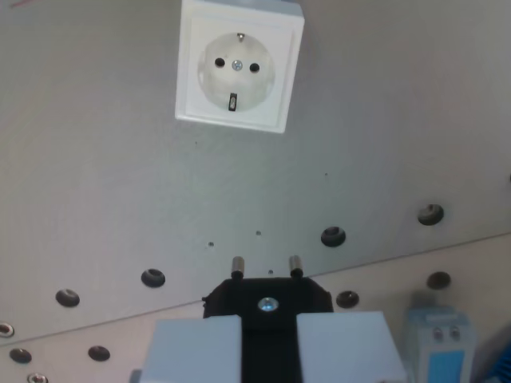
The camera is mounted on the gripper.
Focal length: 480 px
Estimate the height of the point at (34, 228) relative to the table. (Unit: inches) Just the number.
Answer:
0.0
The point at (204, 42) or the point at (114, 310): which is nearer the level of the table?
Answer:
point at (114, 310)
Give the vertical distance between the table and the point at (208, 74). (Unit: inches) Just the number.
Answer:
1.6
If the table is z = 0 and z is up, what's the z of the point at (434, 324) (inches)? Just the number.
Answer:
1.2
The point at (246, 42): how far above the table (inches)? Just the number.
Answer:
1.6
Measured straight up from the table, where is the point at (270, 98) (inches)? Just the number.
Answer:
2.0
